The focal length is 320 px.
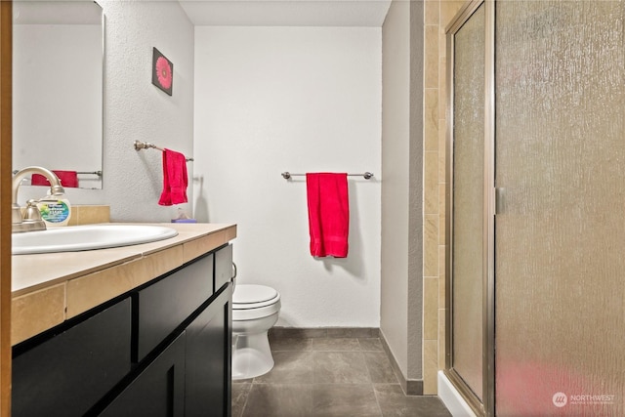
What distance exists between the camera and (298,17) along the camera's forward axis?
84.2 inches

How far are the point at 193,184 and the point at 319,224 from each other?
93 centimetres

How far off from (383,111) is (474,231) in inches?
45.4

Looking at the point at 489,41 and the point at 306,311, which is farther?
the point at 306,311

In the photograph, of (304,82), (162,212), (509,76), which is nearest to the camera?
(509,76)

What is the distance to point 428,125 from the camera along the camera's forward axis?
1.59 meters

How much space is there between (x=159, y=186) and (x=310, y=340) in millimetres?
1382

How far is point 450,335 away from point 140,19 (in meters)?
2.15

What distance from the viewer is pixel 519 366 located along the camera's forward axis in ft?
3.41

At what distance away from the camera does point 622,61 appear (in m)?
0.72

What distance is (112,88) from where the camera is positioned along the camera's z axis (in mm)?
1403

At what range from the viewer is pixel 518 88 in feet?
3.49

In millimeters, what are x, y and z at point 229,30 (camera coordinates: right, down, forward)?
(-580, -1236, 2256)

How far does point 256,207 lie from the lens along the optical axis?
7.45 feet

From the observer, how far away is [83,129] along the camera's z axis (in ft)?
4.00

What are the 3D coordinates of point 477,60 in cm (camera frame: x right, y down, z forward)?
(67, -61, 133)

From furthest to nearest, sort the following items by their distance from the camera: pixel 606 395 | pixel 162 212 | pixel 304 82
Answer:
1. pixel 304 82
2. pixel 162 212
3. pixel 606 395

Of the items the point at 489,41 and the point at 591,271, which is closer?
the point at 591,271

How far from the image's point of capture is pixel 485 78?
4.06 ft

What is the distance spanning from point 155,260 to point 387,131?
5.85 ft

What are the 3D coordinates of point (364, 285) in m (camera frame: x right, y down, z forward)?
(0.37, 0.54, 2.28)

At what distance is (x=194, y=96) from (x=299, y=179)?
93 cm

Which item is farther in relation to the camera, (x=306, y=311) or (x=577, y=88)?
(x=306, y=311)
